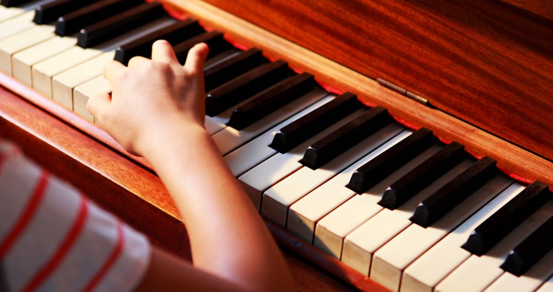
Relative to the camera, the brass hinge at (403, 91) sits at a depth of 0.863 m.
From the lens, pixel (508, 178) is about 0.802 m away.
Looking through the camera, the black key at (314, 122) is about 0.840 m away.
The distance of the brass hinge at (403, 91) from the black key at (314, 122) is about 0.081 m.
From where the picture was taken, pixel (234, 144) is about 0.822 m away.
